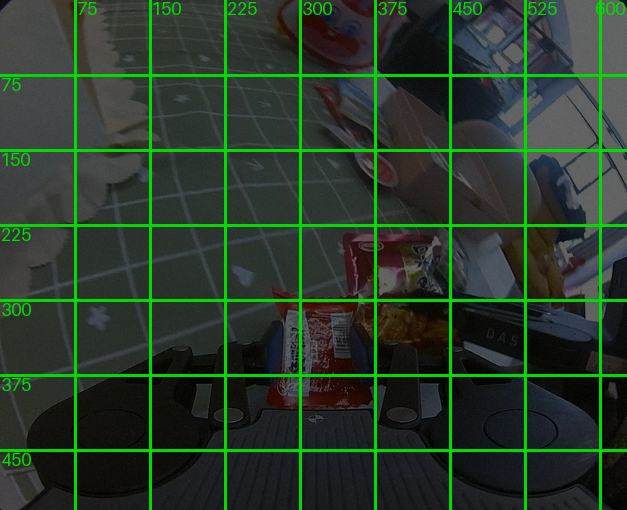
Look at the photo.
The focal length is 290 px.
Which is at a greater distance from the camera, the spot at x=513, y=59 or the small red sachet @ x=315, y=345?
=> the spot at x=513, y=59
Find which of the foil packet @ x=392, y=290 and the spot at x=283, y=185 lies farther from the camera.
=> the spot at x=283, y=185
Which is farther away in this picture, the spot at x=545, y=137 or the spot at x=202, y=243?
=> the spot at x=545, y=137
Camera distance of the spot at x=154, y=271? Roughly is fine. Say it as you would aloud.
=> six inches
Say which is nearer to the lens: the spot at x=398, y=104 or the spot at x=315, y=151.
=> the spot at x=315, y=151
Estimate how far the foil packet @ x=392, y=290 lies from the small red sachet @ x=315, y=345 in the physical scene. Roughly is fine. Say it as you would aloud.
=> four inches
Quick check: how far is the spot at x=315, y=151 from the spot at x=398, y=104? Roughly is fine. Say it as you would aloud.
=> eight inches
